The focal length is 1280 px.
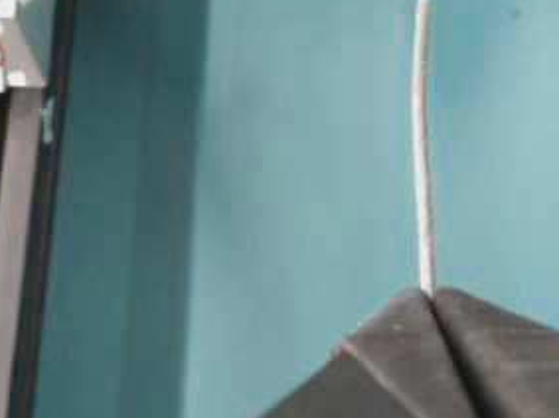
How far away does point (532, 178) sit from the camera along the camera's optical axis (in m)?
0.292

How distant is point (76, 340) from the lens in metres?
0.281

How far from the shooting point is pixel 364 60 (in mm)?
306

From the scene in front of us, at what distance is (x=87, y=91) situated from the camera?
30.5 cm

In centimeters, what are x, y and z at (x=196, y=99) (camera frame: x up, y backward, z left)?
(2.6, -30.4, 1.9)

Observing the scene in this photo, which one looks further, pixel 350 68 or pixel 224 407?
pixel 350 68

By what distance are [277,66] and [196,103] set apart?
0.021 metres

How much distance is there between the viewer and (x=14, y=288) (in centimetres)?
24.7

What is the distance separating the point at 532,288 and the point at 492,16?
0.070 metres

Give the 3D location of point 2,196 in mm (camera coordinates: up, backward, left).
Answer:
(2, -254, 55)

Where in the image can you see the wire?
[423, 148]

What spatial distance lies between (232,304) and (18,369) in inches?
2.21

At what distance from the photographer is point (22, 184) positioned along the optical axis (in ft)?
0.837

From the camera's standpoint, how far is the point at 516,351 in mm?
118

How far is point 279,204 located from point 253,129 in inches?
0.79

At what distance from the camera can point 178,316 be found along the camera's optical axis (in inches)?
11.12

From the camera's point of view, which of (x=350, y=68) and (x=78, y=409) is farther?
(x=350, y=68)
